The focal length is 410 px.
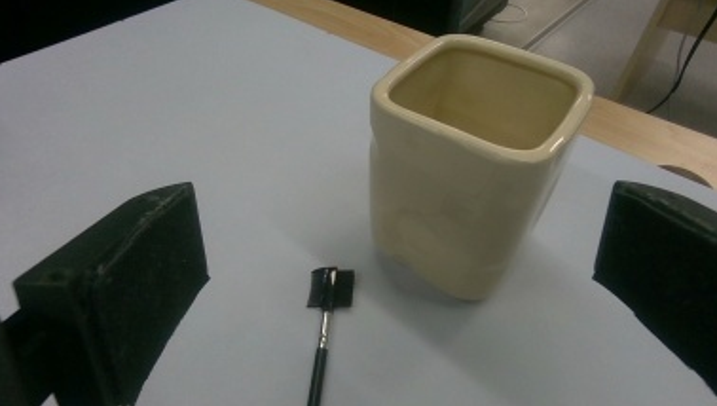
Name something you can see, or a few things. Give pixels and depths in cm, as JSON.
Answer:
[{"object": "cup", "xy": [473, 171], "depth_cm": 15.7}]

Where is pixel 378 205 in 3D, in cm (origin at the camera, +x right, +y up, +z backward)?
(1.0, -0.1, -21.3)

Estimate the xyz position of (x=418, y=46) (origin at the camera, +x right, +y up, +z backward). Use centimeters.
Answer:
(6.7, 17.4, -45.7)

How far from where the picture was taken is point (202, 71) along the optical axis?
15.59 inches

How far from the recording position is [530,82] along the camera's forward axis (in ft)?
0.658

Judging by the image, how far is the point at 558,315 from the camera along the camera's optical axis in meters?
0.219

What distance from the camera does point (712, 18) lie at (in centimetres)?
108.0

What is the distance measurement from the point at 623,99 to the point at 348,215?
1.626m

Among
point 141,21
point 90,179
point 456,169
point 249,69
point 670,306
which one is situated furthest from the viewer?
point 141,21

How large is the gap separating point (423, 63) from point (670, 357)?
0.193 meters

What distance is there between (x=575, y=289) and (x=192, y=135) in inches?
11.55

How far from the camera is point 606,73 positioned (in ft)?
5.500

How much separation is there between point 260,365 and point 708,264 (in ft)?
0.625

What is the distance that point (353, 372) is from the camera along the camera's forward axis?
20.2cm

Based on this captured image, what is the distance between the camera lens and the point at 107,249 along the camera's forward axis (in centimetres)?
6.3

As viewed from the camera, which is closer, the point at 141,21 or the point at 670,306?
the point at 670,306

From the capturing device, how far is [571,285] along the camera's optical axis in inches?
9.11

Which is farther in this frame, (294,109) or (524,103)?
(294,109)
